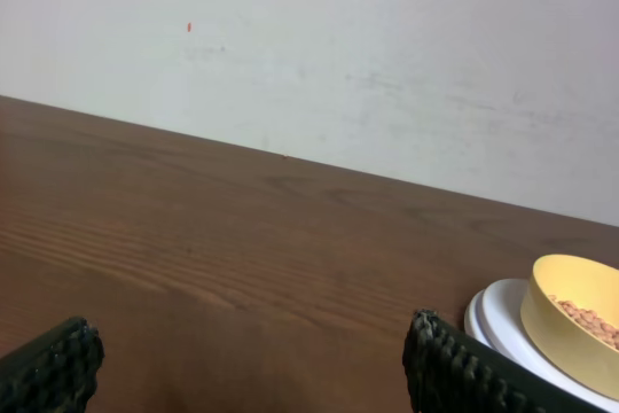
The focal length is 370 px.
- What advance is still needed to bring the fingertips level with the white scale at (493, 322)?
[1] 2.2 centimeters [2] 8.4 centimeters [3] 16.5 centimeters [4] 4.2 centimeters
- 3
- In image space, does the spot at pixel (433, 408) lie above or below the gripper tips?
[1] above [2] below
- 2
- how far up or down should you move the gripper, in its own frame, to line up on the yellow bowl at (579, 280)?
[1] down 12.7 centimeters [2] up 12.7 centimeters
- 1
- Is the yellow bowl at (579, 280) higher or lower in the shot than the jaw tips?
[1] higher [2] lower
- 1
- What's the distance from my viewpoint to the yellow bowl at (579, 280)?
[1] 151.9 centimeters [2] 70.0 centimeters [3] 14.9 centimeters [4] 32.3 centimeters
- 4
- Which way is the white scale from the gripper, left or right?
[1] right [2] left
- 1
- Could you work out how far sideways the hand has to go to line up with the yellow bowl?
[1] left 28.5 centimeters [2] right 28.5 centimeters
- 2
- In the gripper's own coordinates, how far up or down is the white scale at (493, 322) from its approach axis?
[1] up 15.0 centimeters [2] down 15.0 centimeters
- 2
